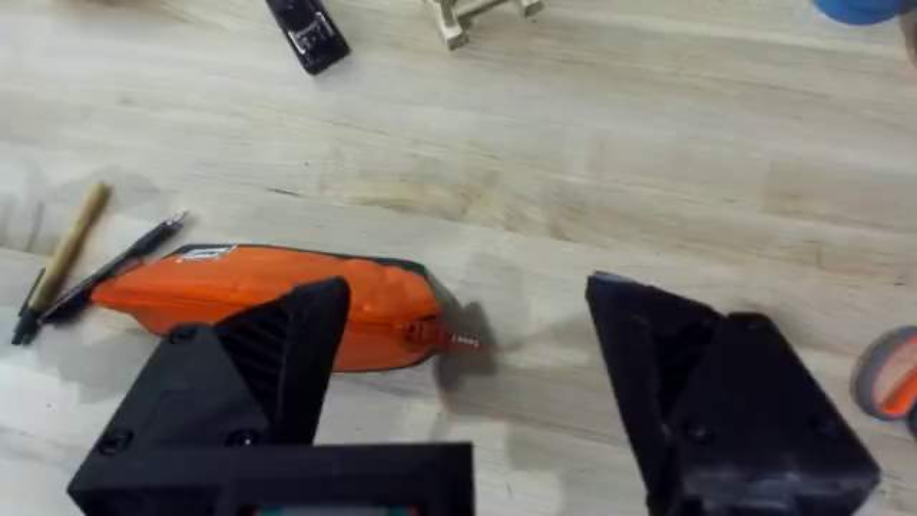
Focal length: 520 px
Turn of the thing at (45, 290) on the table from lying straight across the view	66°
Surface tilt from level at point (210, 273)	44°
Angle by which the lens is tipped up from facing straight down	13°
